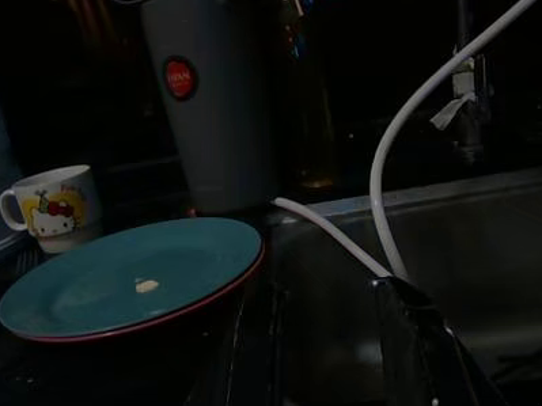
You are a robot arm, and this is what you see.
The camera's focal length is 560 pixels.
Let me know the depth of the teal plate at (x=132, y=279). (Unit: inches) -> ~20.3in
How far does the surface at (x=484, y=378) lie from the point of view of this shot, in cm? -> ~7.3cm
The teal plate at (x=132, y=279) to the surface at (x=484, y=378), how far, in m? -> ~0.473m
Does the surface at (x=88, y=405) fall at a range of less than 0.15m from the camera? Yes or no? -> no
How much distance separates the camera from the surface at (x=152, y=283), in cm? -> ~50.2cm
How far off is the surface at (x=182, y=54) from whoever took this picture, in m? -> ~0.602m
